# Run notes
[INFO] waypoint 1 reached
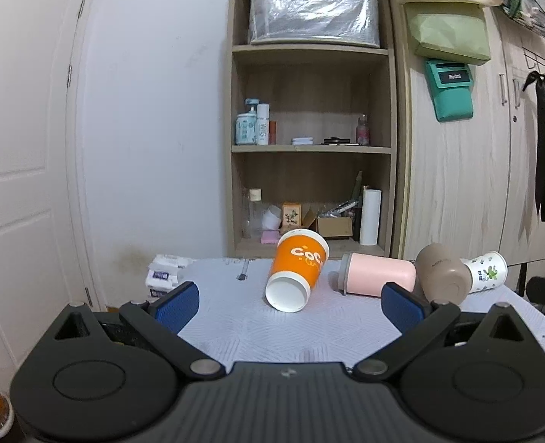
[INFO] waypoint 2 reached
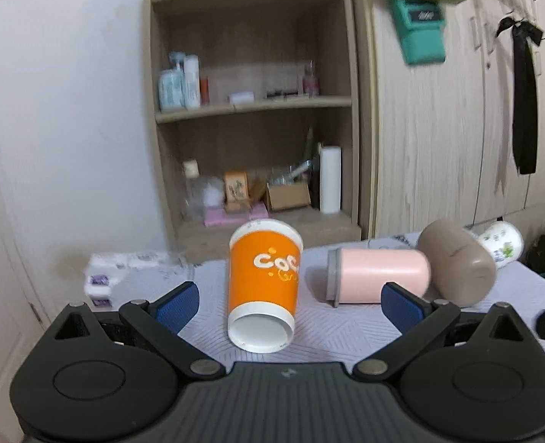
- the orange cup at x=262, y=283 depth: 25.0 centimeters
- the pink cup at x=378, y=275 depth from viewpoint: 27.4 centimeters
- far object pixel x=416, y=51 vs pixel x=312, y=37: pixel x=312, y=37
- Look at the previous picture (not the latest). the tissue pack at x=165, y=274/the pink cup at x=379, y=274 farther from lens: the tissue pack
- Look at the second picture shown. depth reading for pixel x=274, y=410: 4.7 centimeters
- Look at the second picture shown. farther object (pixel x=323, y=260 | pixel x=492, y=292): pixel x=323, y=260
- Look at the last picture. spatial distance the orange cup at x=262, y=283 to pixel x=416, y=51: 60.5 centimeters
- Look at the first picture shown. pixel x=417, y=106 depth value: 64.2 centimeters
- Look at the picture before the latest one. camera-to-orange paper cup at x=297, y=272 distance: 36.8 centimeters
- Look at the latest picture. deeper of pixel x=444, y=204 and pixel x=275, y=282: pixel x=444, y=204
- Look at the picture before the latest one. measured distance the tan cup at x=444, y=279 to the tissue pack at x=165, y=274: 87.9 centimeters
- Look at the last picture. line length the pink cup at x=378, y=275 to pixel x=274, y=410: 25.3 centimeters
